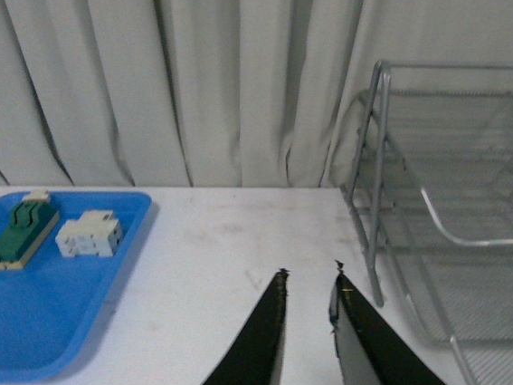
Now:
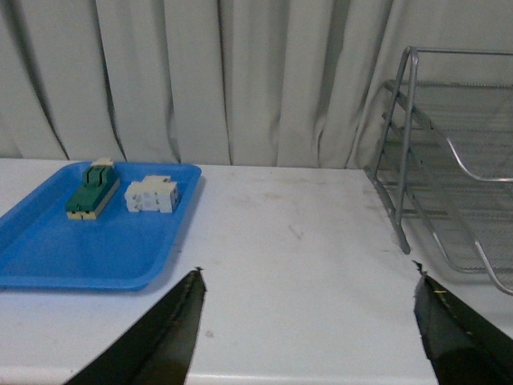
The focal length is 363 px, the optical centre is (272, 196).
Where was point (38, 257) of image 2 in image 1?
out of view
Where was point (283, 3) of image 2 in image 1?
[232, 6]
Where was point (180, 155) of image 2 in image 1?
[132, 177]
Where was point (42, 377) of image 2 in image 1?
out of view
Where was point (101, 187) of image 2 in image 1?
[31, 228]
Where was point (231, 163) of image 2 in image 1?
[191, 185]
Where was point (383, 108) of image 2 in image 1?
[357, 122]
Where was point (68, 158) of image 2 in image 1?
[8, 184]
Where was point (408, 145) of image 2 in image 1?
[381, 179]
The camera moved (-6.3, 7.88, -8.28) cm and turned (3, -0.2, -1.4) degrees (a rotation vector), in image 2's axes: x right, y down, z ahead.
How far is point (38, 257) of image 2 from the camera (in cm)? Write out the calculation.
Same point in image 1: out of view, so can't triangulate
Depth by eye ~ 49.2 cm
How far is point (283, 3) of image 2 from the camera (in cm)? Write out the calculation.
Same point in image 1: (232, 6)
Lens distortion: small
Without the rotation = (232, 6) rotated by (-3, 0.2, 1.4) degrees = (239, 29)
Parallax in x = 239 - 283 = -44 px
Pixels from centre = 239 - 272 = -33 px
Depth = (focal length * move right - pixels from centre * move ahead) / parallax = (363 * (-6.3) - (-33) * (-8.28)) / (-44) = (-2286.9 - 273.24) / (-44) = -2560.14 / (-44) = 58.2 cm
